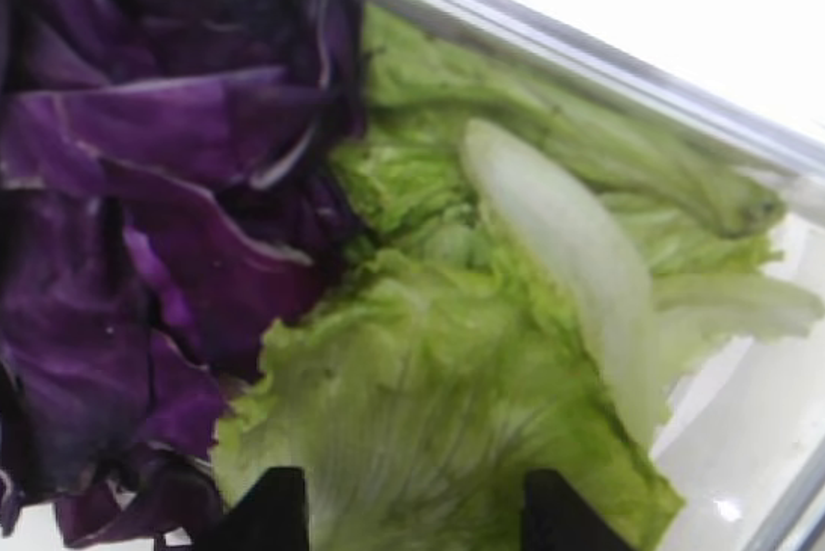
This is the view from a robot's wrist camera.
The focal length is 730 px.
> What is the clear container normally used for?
It is normally used for holding or storing things such as food.
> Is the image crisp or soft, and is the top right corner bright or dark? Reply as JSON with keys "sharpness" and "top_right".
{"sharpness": "soft", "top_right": "bright"}
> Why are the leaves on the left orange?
They're purple, not orange.
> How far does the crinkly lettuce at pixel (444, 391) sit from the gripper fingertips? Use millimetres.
22 mm
